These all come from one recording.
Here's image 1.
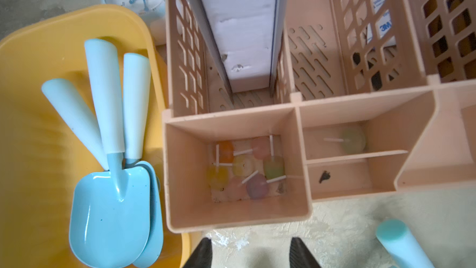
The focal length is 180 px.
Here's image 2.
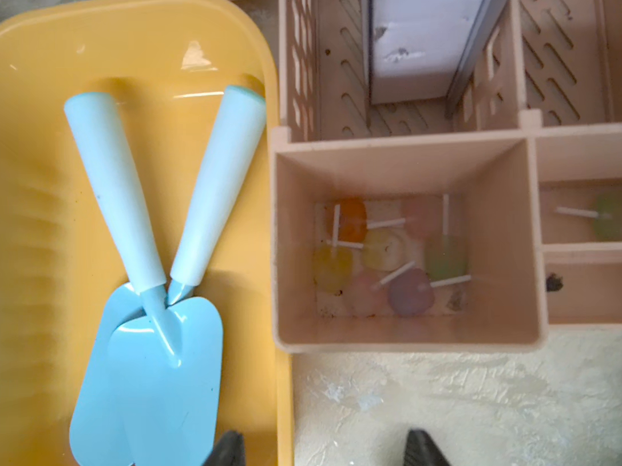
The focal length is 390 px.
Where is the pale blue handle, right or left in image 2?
left
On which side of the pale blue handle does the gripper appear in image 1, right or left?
right
